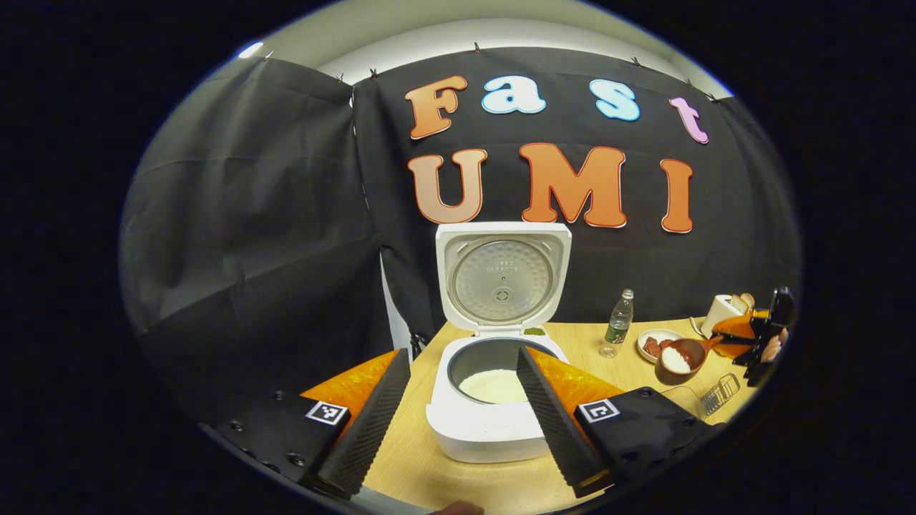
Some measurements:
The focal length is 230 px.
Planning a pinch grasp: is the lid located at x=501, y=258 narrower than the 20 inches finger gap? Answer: Yes
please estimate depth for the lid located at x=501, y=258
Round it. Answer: 16 inches
